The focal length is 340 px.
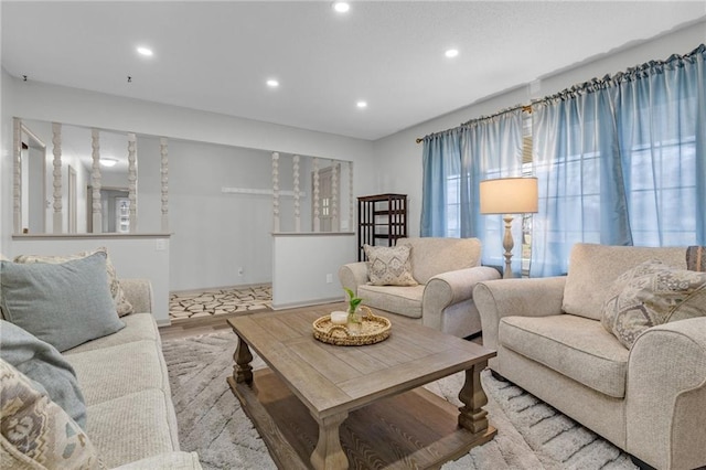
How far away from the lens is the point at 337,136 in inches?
190

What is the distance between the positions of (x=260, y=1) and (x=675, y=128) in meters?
2.75

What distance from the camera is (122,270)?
3.35 m

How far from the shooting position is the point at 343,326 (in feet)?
6.00

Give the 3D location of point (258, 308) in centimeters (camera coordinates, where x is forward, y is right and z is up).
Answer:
(431, -119, -92)

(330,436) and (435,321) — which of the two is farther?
(435,321)

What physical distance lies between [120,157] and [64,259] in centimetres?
453

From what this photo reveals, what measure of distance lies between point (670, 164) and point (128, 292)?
3.68 meters

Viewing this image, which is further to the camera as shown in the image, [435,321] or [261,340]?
[435,321]

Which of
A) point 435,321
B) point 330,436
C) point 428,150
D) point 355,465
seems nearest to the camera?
point 330,436

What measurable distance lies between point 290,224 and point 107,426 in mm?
5279

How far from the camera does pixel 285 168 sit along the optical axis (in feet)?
20.3

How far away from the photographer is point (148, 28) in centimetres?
222

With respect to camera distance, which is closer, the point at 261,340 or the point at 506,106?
the point at 261,340

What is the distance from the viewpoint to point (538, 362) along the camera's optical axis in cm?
189

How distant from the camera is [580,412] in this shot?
5.49 ft

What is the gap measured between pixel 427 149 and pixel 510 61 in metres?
1.55

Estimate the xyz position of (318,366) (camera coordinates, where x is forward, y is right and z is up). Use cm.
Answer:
(144, -15, -55)

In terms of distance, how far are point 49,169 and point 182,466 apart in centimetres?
540

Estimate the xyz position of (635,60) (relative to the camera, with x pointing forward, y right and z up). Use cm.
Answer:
(248, 205, 127)

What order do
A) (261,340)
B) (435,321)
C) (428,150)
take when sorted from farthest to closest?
(428,150) > (435,321) > (261,340)

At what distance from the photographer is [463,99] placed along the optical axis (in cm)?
349

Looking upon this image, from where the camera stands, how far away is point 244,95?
10.9 ft
